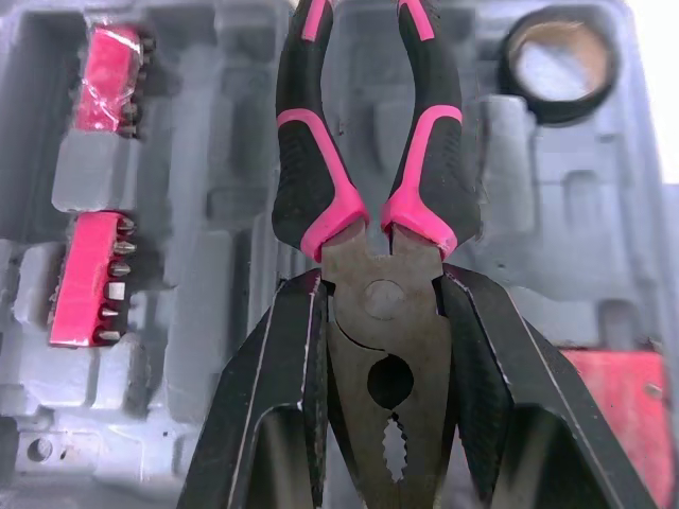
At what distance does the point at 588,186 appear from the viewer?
0.152 m

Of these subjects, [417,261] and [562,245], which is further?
[562,245]

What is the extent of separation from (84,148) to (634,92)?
0.201 m

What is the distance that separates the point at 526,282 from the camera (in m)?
0.147

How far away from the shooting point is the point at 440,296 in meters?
0.085

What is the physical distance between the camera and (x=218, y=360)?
14.4cm

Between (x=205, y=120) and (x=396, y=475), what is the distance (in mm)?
142

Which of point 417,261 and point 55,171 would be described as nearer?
point 417,261

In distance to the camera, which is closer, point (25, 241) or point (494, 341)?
point (494, 341)

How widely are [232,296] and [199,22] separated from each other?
0.105 metres

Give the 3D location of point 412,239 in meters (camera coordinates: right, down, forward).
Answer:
(0.015, -0.003, 0.088)

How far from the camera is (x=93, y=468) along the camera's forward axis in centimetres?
14.2

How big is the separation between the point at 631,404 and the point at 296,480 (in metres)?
0.112

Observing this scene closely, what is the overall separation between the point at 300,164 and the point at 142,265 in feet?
0.286

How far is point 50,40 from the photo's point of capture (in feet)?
0.530

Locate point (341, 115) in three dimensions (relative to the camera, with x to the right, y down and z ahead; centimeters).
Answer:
(0.0, -5.3, 16.0)

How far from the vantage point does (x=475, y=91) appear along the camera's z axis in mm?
160

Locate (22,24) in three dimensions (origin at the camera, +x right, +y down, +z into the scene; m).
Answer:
(-0.119, -0.086, 0.157)

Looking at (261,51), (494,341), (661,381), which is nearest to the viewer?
(494,341)

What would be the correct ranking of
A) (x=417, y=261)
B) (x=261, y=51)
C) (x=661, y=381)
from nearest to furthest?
(x=417, y=261) → (x=661, y=381) → (x=261, y=51)

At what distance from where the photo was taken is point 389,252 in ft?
0.310

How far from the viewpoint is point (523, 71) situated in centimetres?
15.9

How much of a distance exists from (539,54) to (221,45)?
123 mm
